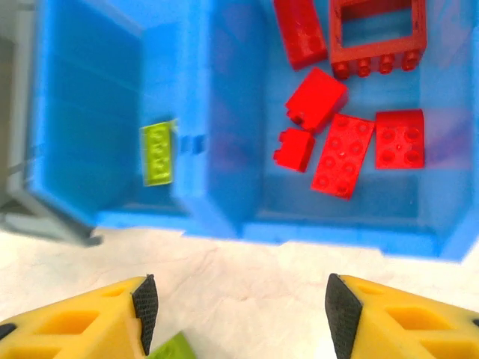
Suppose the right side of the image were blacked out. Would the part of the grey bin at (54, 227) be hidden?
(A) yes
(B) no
B
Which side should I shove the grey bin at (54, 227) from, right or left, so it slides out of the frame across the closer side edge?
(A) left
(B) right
B
